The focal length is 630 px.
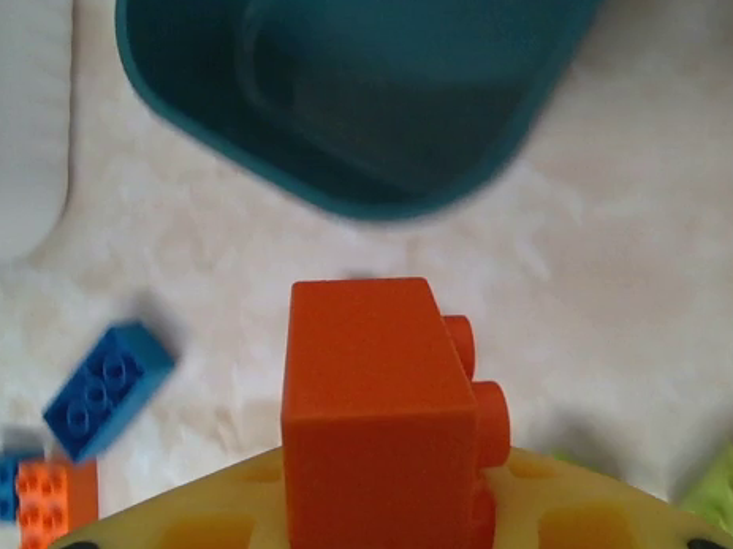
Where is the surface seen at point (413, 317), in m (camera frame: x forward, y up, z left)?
(0.076, -0.005, -0.006)

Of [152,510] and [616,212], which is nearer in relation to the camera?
[152,510]

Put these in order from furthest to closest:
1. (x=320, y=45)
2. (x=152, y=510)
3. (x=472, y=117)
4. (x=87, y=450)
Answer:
(x=87, y=450) → (x=320, y=45) → (x=472, y=117) → (x=152, y=510)

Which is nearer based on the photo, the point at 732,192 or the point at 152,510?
the point at 152,510

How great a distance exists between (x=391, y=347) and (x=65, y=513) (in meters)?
0.296

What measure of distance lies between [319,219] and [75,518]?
7.45 inches

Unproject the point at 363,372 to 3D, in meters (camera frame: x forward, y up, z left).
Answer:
(0.064, -0.010, 0.000)

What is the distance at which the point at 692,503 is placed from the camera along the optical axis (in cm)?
20.2

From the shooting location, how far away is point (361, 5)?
0.834 feet

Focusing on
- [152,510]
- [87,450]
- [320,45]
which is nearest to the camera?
[152,510]

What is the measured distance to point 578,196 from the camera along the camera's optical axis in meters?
0.228

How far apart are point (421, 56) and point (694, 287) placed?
13.4 centimetres

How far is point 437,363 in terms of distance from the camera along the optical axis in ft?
0.216

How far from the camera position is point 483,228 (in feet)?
0.794

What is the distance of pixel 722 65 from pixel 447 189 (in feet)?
0.372

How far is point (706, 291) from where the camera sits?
0.699 feet

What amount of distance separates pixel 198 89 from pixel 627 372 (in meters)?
0.197

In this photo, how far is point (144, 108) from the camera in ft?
0.994

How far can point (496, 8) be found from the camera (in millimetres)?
234

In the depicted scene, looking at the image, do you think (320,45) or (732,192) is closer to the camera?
(732,192)

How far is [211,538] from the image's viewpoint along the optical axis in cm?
6.8

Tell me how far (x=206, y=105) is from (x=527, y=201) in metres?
0.129

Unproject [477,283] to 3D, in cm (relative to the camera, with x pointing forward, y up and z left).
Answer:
(24.4, -0.4, -4.3)
